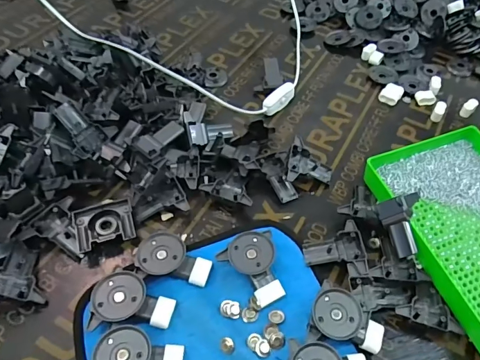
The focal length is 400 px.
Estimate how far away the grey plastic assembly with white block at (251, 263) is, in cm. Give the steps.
Edges: (236, 235), (284, 296)
True span ≈ 7.2 cm
Span in pixels = √((284 - 236)² + (296 - 235)²) = 78 px
Depth = focal length · true span / span in pixels = 400 · 7.2 / 78 = 36.9 cm
